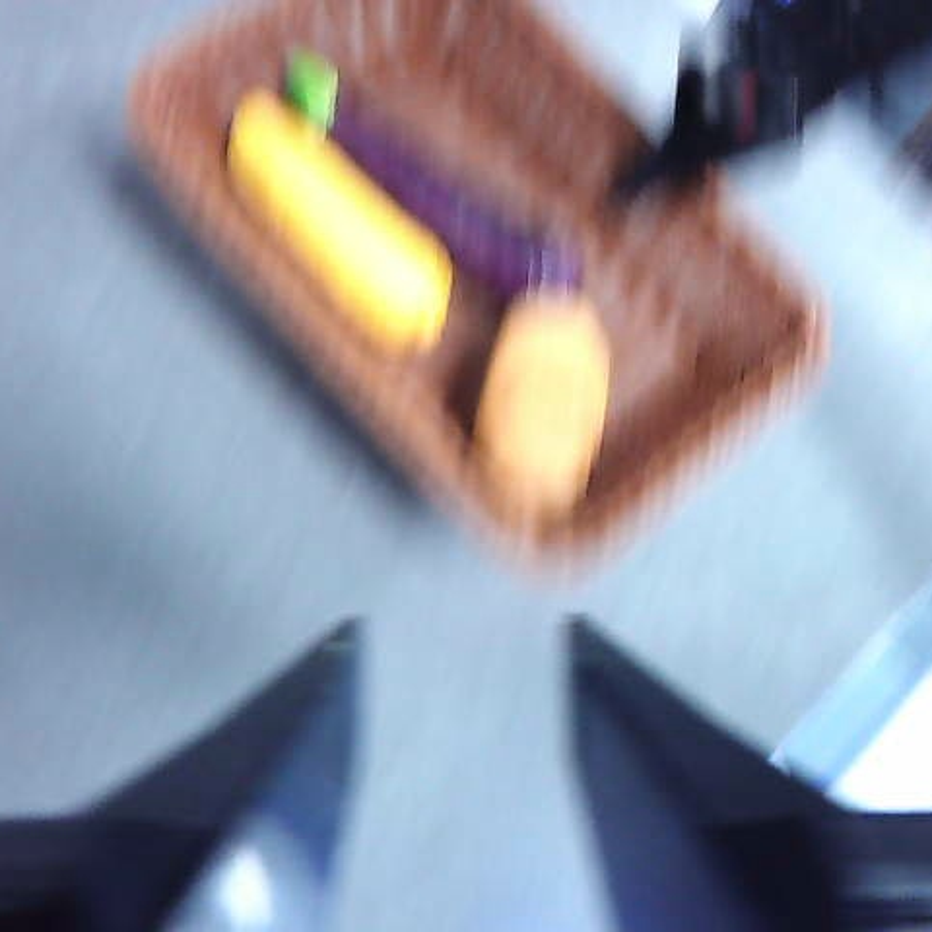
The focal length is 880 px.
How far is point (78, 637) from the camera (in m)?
0.382
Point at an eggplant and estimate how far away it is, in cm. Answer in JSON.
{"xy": [451, 214], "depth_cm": 51.6}
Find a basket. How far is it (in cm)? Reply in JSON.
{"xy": [684, 294], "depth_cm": 55.4}
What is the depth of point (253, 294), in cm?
50.0
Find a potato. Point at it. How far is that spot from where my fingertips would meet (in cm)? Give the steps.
Where the fingertips would meet: at (462, 645), depth ≈ 13.3 cm
Potato: at (542, 397), depth ≈ 46.6 cm
Ahead = object depth − fingertip depth = 46.6 − 13.3 = 33.3 cm
Right of the fingertips ≈ 4.2 cm
Down from the fingertips ≈ -6.4 cm
Straight-line distance = √(ahead² + right² + down²) = √(33.3² + 4.2² + (-6.4)²) = 34.2 cm
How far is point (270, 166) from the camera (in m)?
0.498
